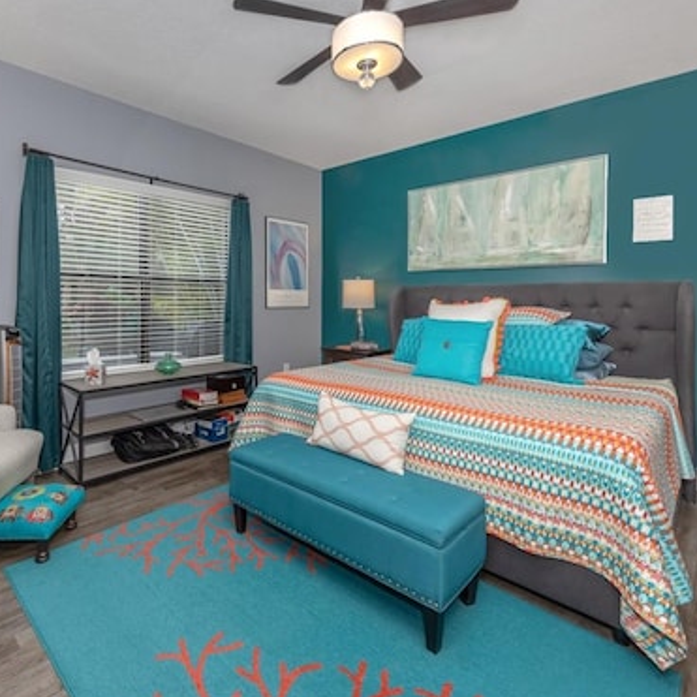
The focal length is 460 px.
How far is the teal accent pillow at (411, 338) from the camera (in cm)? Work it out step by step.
Edges: (415, 317), (404, 363)
Physical size ~ 36.4 cm
Apparent size = sqrt((415 - 404)**2 + (363 - 317)**2) = 47 px
Distance from the camera = focal length * physical size / apparent size = 460 * 36.4 / 47 = 356.3 cm
